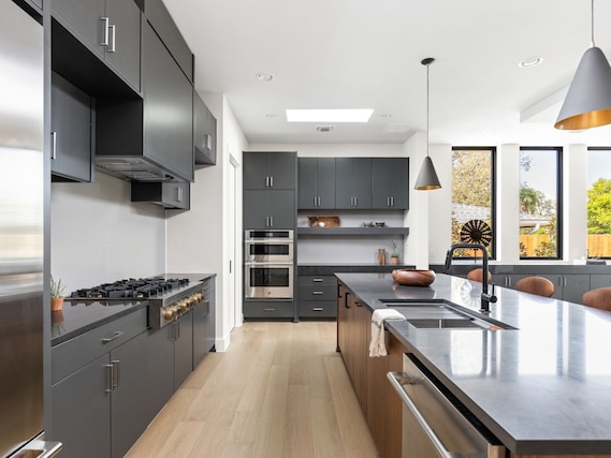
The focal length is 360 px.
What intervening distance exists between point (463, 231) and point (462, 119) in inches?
81.6

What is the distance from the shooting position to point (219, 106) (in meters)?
4.05

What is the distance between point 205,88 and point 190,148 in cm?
112

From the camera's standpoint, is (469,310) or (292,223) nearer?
(469,310)

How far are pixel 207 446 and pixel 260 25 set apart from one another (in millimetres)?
2893

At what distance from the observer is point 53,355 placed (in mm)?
1329

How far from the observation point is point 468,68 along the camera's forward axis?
341cm

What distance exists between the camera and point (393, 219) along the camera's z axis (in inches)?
245

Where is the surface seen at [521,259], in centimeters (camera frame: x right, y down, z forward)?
(364, 51, 619)

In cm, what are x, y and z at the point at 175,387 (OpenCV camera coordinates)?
(-99, 121, 275)

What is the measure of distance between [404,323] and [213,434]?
1520 millimetres

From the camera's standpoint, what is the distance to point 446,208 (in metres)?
6.17

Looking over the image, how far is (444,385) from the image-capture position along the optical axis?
3.58 feet

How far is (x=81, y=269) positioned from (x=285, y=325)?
3338 mm

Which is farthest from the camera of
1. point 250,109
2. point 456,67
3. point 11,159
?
point 250,109

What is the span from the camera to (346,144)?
20.3 ft

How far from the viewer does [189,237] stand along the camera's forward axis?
3.99 meters

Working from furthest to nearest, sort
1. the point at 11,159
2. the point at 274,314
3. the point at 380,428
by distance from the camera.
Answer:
the point at 274,314
the point at 380,428
the point at 11,159

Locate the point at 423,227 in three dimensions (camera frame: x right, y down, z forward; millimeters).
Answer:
(1782, -16, 5517)

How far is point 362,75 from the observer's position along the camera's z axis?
11.7 feet

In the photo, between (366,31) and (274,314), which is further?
(274,314)

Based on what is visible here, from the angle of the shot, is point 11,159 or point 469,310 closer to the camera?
point 11,159

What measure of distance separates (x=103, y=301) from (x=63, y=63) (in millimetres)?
1304
